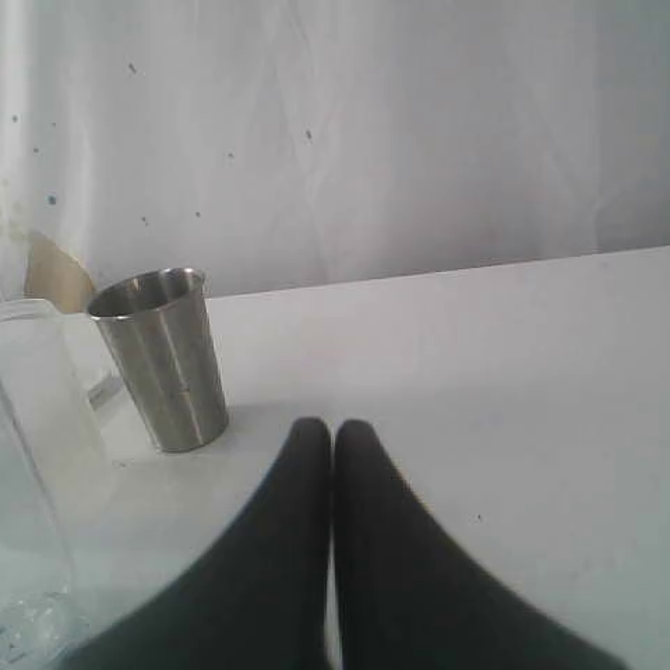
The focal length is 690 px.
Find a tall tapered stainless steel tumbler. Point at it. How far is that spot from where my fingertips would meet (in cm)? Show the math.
Where the fingertips would meet: pixel (331, 497), depth ≈ 12.0 cm
Tall tapered stainless steel tumbler: pixel (151, 320), depth ≈ 46.2 cm
Forward = object depth - fingertip depth = 46.2 - 12.0 = 34.2 cm
Right of the fingertips ≈ -11.6 cm
Down from the fingertips ≈ -2.3 cm
Distance = sqrt(forward^2 + right^2 + down^2) = sqrt(34.2^2 + (-11.6)^2 + (-2.3)^2) = 36.2 cm
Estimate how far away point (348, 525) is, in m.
0.089
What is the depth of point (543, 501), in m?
0.397
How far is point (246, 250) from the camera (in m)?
0.843
